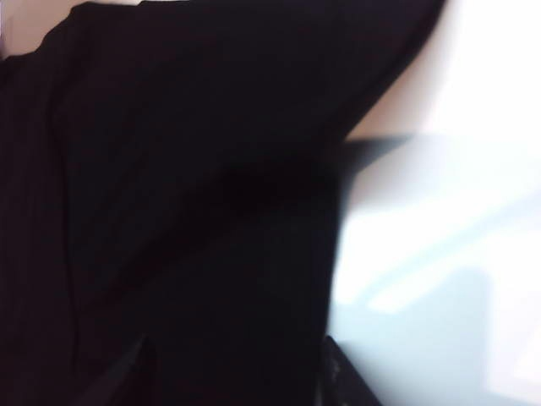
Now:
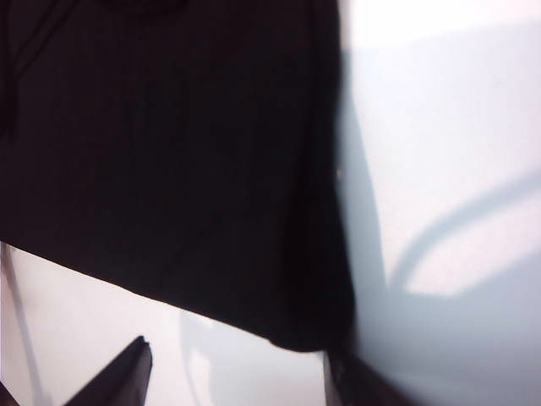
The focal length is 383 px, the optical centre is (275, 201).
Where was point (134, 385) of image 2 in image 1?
on the gripper
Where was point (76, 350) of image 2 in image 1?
out of view
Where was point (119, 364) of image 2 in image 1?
on the gripper
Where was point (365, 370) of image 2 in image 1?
on the gripper
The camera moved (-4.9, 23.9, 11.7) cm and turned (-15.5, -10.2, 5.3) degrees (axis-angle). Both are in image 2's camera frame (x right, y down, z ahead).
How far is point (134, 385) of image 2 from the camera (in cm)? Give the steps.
In image 1: it moves with the camera, so can't triangulate
Depth: about 9.1 cm
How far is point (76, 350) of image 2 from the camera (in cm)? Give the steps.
In image 1: out of view, so can't triangulate
Depth: about 28.1 cm
